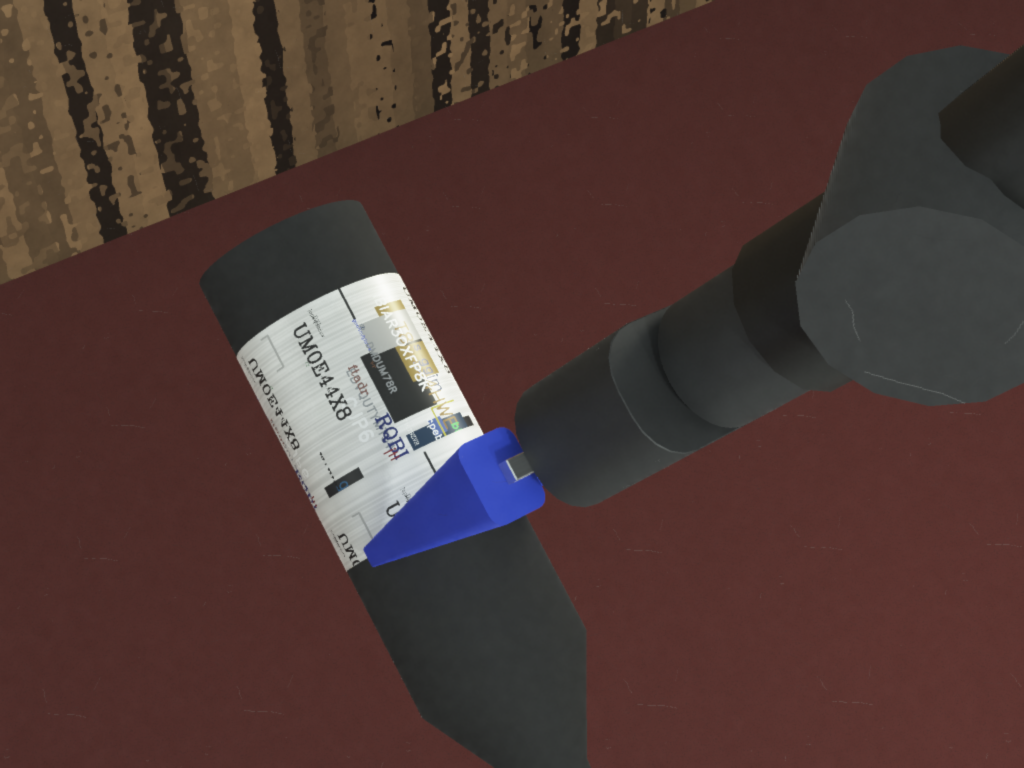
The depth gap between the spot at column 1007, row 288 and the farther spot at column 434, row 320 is 192 cm.
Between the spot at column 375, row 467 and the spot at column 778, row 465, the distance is 153 cm.
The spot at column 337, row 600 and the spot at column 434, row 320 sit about 53 cm from each other.
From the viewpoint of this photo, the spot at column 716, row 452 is 220 cm away.
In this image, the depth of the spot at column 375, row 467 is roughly 72 cm.
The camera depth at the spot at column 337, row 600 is 203 cm.
